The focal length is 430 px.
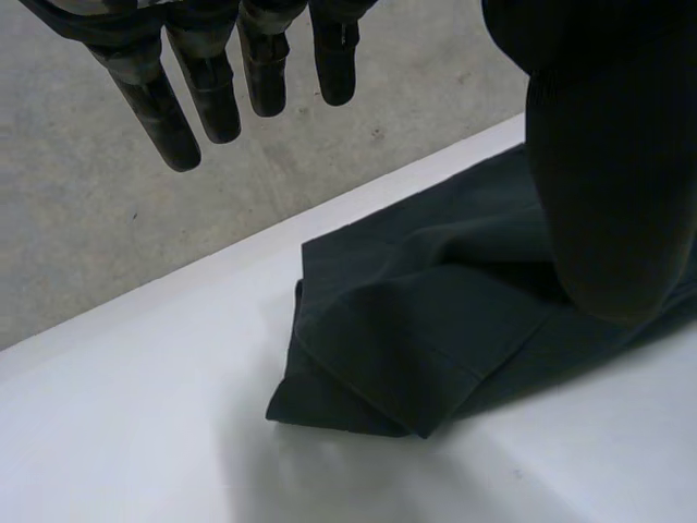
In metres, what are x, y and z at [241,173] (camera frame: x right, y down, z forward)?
(-0.173, -0.146, 0.681)

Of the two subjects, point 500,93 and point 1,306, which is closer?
point 1,306

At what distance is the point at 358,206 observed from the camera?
665mm

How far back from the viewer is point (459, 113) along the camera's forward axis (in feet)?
2.678

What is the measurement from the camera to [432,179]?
2.263 feet

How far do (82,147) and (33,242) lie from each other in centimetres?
14.9

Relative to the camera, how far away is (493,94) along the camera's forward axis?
838 millimetres

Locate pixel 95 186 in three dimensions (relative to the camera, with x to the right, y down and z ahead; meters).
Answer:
(-0.363, -0.112, 0.605)

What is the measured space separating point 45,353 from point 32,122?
11.96 inches

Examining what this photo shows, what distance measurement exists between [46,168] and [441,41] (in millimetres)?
669

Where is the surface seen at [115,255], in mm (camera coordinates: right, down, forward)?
(-349, -14, 635)

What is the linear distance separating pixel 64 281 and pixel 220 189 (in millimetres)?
261

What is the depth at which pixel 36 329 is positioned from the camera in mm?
614

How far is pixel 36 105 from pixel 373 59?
502mm

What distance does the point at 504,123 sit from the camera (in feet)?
2.788

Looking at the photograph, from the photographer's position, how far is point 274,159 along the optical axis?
69.8 centimetres

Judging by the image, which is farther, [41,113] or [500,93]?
[500,93]

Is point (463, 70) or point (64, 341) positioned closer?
point (64, 341)

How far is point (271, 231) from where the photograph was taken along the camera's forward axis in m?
0.679

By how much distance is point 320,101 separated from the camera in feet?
2.316

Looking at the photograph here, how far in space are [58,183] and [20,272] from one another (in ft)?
0.448
